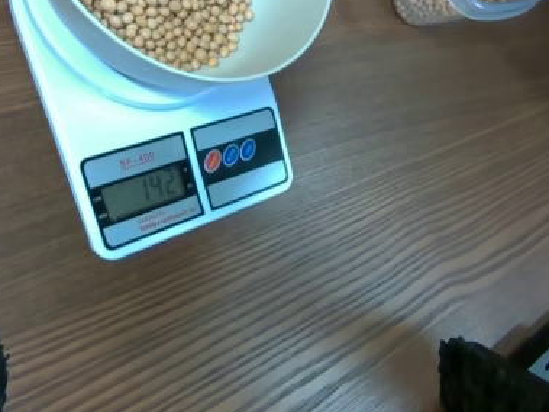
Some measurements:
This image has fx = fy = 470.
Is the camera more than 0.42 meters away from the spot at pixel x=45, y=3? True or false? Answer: False.
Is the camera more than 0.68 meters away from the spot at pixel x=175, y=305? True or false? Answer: False.
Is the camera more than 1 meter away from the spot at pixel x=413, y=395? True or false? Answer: False.
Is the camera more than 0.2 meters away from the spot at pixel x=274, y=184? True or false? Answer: True.
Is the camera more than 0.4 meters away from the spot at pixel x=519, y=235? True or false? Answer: True.
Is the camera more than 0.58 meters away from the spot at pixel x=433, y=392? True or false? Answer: False.
